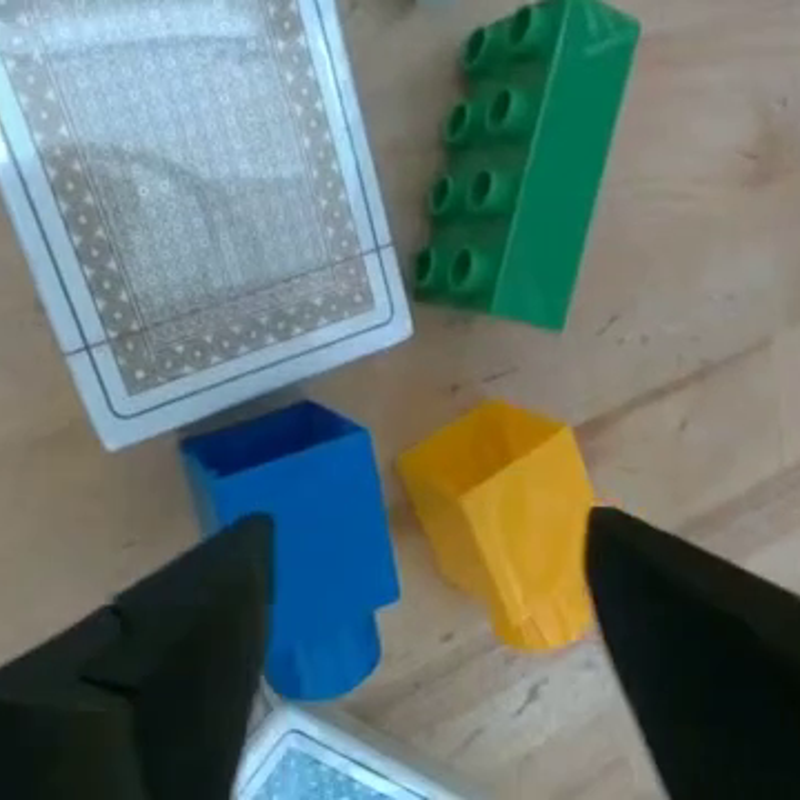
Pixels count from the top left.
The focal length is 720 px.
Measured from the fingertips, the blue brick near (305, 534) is 0.032 m away.
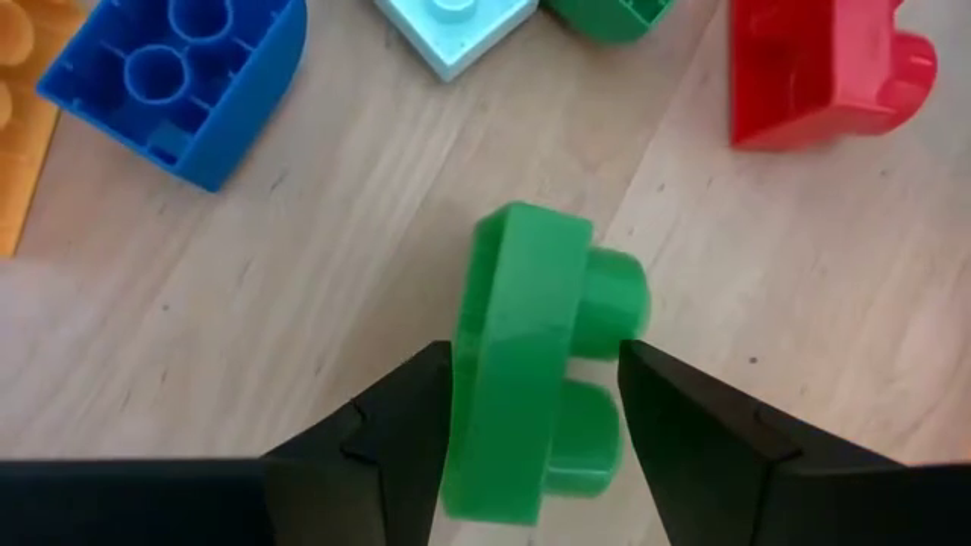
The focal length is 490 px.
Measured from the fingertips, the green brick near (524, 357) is 0.014 m away.
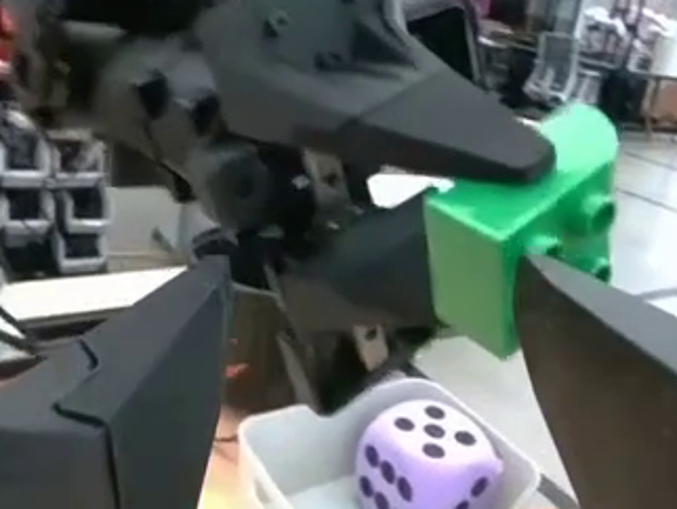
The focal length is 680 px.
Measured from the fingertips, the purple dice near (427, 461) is 0.425 m away.
